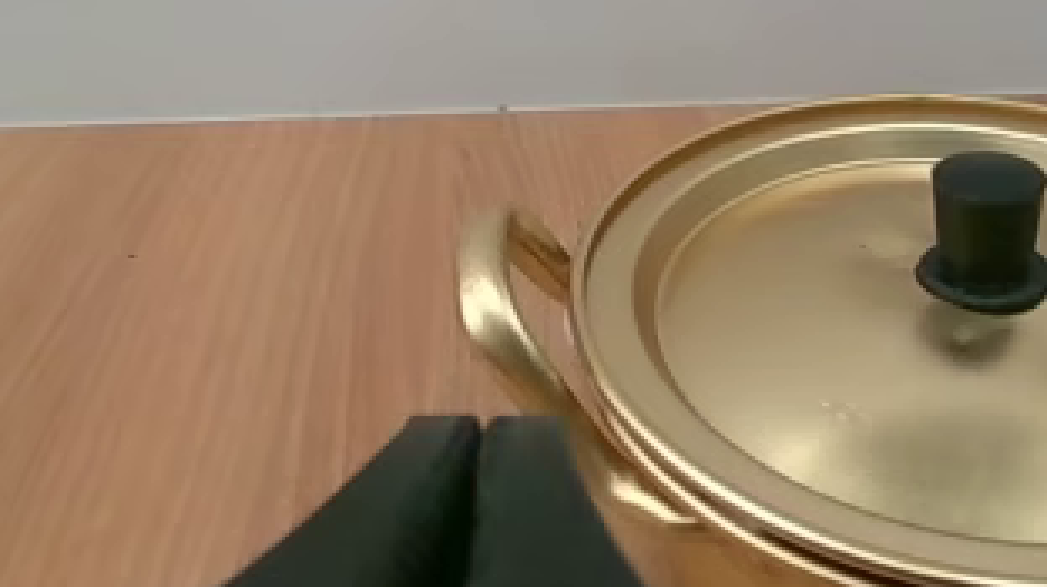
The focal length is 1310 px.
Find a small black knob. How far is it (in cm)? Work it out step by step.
Position in the image: (988, 266)
Opposite edges: (984, 152), (984, 313)
Span in the image = 313 − 152 = 161 px
Actual span ≈ 3.3 cm
Distance from the camera = focal length × actual span / span in the image = 1310 × 3.3 / 161 = 26.9 cm
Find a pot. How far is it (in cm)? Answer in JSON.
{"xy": [964, 400], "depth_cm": 24.4}
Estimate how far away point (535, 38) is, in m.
0.491
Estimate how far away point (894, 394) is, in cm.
24.6
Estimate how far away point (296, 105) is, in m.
0.498
